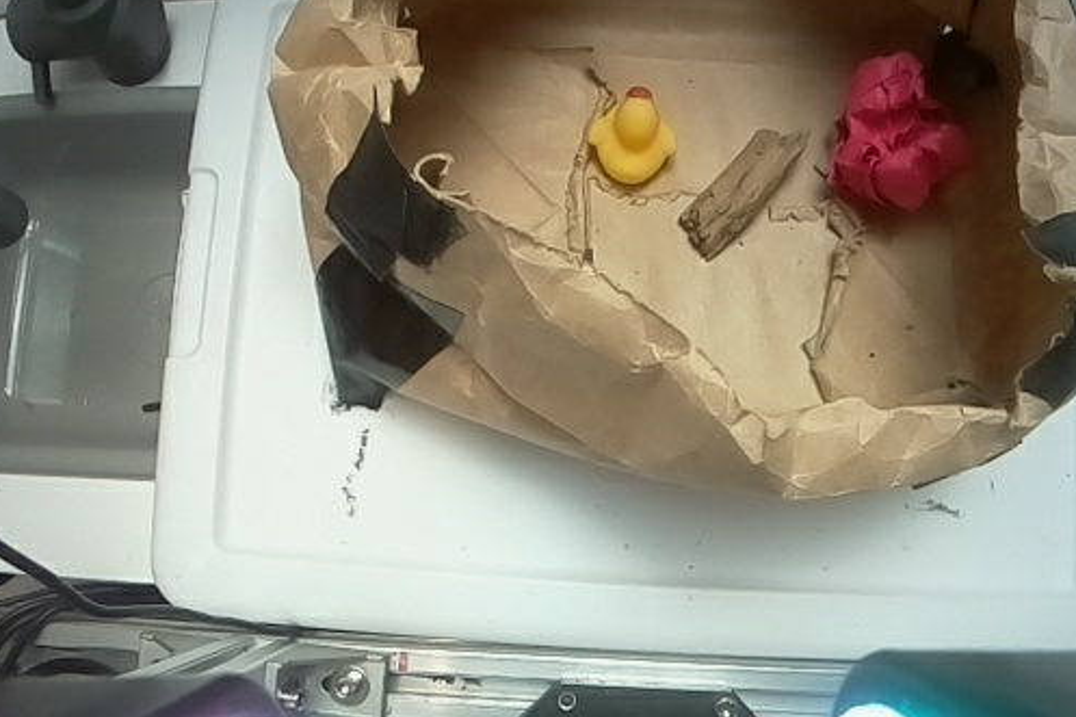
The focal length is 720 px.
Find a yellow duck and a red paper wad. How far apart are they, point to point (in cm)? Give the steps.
Yellow duck: at (633, 137), depth ≈ 27.9 cm
Red paper wad: at (899, 133), depth ≈ 25.7 cm
Gap across the image ≈ 9.7 cm
Depth gap = 27.9 - 25.7 = 2.2 cm
Straight-line distance = sqrt(gap across the image^2 + depth gap^2) = sqrt(9.7^2 + 2.2^2) = 9.9 cm
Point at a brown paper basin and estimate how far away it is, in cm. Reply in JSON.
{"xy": [596, 352], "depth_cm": 17.2}
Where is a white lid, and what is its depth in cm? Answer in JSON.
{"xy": [639, 546], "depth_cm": 28.6}
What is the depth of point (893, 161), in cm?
25.5
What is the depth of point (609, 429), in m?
0.197
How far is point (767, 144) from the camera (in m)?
0.289
